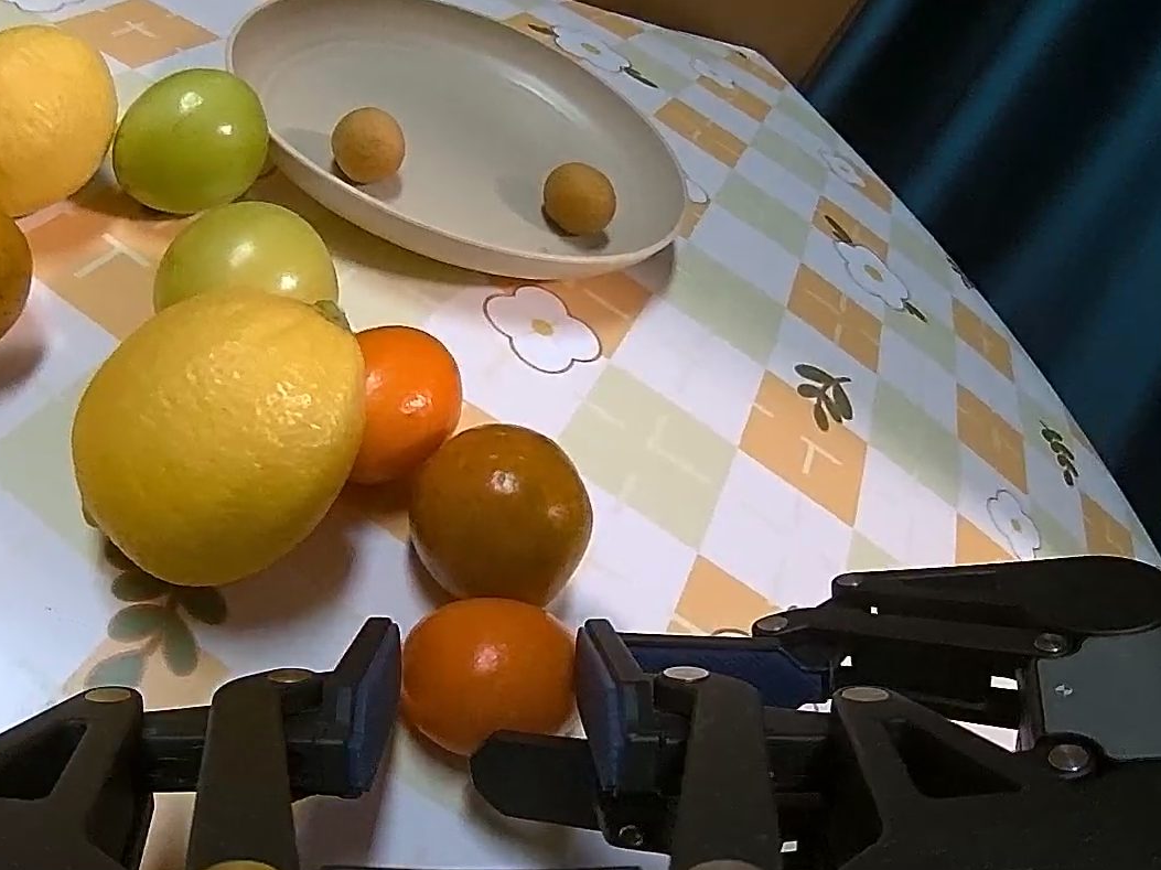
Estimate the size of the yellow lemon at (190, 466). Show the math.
Real span ≈ 6.1 cm
Endpoints: (121, 550), (320, 311)
Apparent span = sqrt((320 - 121)^2 + (550 - 311)^2) = 311 px
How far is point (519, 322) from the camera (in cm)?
28.0
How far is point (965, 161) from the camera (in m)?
0.591
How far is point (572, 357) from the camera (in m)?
0.280
